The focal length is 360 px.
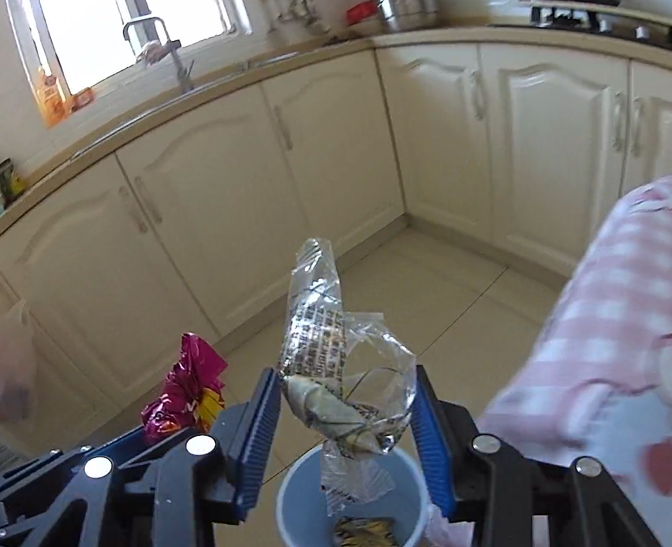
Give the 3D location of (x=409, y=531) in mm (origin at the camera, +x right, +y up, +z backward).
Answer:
(146, -512, -562)

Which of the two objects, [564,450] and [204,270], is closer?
[564,450]

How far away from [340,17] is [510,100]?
113.5cm

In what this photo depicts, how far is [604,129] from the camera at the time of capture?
1.962 ft

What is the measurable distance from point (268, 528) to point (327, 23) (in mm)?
1958

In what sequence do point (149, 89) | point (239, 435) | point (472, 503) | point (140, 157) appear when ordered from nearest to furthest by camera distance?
point (472, 503) < point (239, 435) < point (140, 157) < point (149, 89)

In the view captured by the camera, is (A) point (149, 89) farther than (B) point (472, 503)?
Yes

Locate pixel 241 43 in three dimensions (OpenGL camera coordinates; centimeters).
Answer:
(-41.0, 99.2, -126.4)

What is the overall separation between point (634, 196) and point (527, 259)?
93.1 cm

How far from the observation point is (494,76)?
0.762 m

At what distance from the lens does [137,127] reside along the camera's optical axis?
70.8cm

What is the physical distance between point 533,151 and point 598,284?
0.851 m

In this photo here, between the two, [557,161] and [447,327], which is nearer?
[557,161]

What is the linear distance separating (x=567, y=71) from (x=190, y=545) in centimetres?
93.3

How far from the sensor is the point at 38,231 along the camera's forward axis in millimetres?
637

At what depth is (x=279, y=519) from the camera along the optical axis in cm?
46.4

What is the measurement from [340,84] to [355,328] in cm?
106.7

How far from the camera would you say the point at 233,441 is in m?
0.080

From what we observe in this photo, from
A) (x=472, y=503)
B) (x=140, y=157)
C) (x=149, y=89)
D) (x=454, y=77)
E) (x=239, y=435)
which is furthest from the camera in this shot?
(x=149, y=89)

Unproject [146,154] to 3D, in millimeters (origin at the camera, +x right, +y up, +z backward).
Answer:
(-463, 296, -751)

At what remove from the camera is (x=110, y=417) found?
3.043ft

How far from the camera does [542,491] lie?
60mm

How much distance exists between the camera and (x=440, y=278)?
1.178 meters
